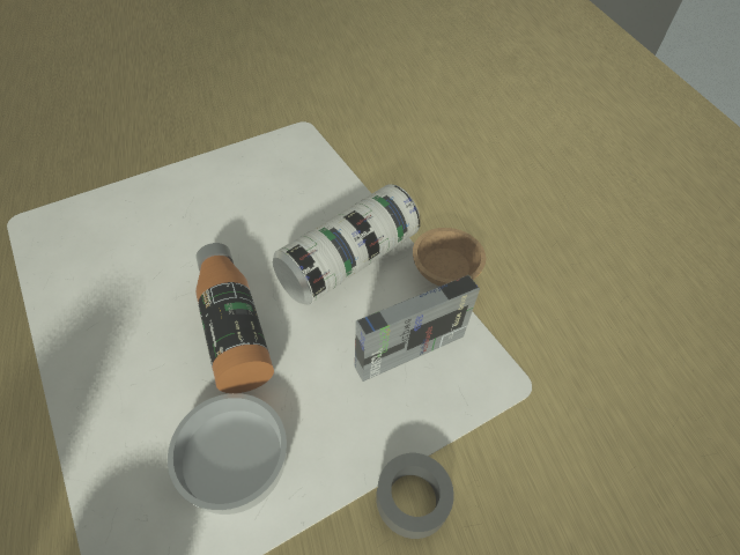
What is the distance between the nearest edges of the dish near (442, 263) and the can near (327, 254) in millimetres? 6
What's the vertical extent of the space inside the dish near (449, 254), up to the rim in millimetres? 16
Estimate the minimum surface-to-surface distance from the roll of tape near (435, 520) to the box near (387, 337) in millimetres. 68
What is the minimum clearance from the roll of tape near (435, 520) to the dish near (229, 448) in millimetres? 64
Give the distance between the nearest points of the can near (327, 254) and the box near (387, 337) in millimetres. 60
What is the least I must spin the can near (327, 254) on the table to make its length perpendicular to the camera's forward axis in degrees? 42
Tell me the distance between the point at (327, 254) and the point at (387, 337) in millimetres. 93
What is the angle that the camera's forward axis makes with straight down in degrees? 38
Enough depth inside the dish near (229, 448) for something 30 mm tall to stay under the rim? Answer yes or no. no
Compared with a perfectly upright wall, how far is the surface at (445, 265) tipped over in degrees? 90
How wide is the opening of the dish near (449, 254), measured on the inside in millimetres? 56
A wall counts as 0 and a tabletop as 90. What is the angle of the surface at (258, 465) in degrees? 90
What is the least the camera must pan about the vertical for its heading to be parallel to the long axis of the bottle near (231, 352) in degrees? 24
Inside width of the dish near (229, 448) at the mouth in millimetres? 73
